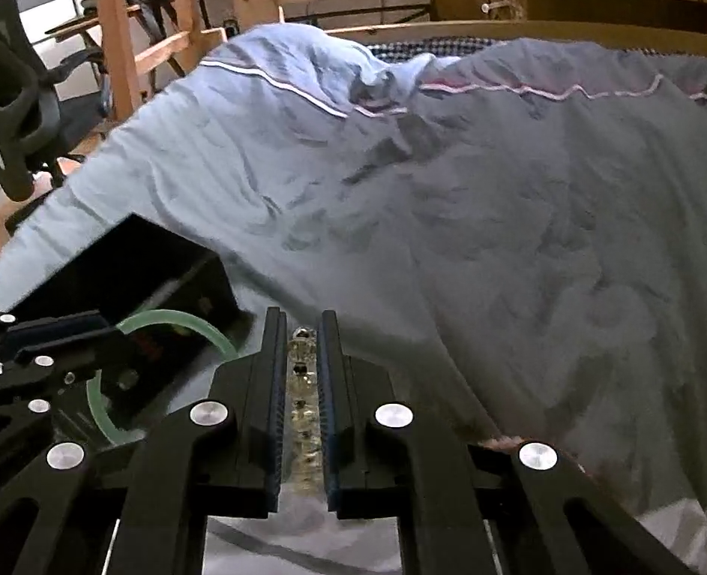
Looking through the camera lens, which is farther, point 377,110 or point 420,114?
point 377,110

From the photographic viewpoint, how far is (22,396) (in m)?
0.13

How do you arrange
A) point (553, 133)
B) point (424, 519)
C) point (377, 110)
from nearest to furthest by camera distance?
point (424, 519)
point (553, 133)
point (377, 110)

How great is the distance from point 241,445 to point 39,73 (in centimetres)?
156.9

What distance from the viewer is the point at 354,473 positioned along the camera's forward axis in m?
0.07

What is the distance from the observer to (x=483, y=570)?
0.163ft

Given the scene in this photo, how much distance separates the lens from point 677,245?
329mm

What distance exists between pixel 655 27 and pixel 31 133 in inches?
70.26

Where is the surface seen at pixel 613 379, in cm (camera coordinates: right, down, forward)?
(16.8, 6.5, 26.3)

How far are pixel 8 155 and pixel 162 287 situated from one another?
1.28 meters

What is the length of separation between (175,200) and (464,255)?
0.29 m

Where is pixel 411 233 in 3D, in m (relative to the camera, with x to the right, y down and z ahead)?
(0.050, -0.045, 0.391)

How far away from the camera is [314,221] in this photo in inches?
16.64

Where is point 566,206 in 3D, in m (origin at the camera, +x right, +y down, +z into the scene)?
(0.200, -0.069, 0.396)

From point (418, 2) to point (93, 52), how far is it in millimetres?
1378

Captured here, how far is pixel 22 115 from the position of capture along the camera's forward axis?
44.10 inches

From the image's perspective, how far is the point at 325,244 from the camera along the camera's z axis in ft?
1.32

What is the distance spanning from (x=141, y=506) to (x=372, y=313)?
0.894 ft

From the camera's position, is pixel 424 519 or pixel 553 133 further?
pixel 553 133

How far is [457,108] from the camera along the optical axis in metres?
0.53

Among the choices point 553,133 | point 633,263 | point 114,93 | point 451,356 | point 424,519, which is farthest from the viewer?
point 114,93

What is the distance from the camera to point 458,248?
0.38 m

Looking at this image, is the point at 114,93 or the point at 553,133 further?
the point at 114,93
